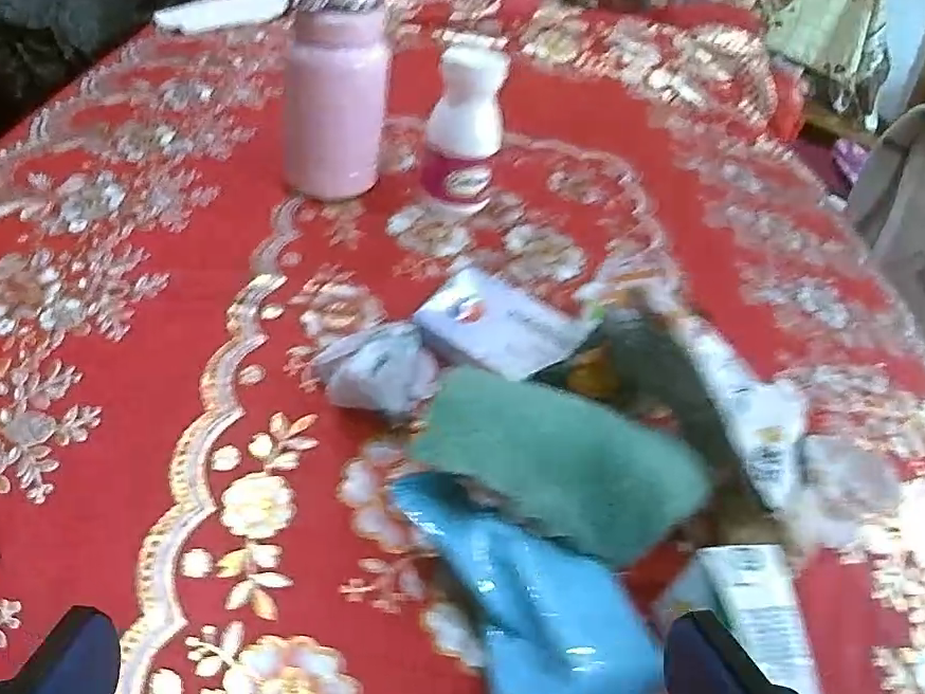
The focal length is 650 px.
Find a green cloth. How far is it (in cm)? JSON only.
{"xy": [598, 480], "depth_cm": 23.0}
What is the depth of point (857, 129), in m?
2.193
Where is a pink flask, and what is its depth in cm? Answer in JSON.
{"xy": [339, 51], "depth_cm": 33.9}
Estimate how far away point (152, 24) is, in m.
0.700
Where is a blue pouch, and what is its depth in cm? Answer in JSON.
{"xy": [574, 676], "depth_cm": 19.7}
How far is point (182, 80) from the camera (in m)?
0.560
